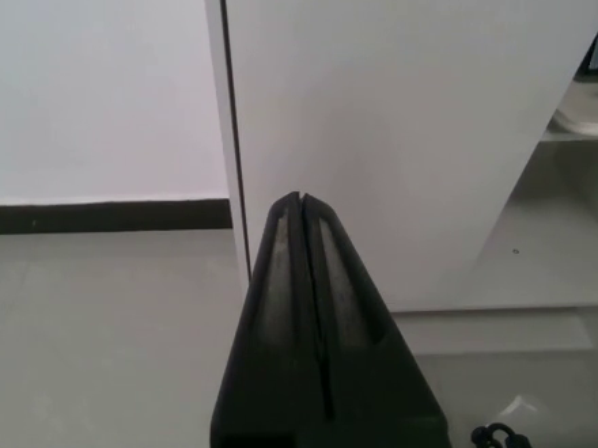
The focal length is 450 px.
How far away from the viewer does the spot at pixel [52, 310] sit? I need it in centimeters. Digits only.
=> 54.2
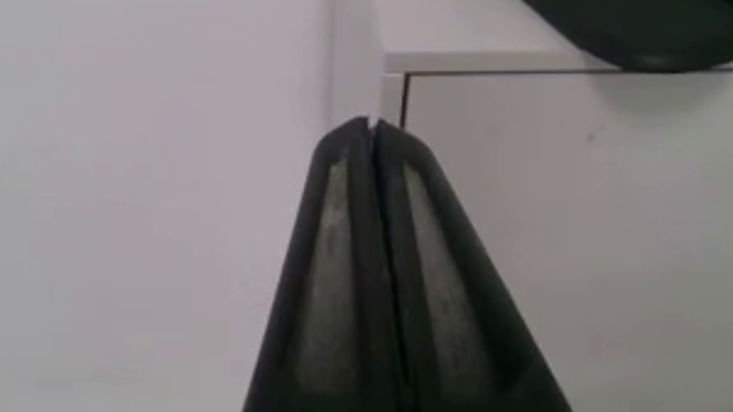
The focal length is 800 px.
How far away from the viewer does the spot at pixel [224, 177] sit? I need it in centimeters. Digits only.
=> 57.1
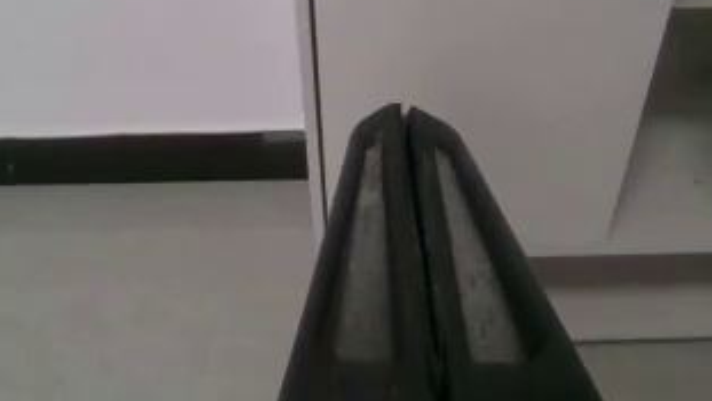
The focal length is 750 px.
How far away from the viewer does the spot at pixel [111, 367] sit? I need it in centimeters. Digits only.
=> 60.4
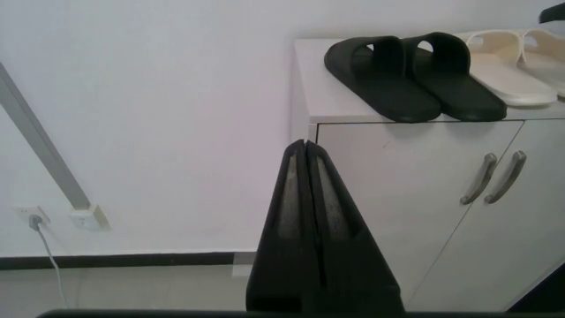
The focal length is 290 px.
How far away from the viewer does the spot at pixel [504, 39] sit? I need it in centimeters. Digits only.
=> 33.0
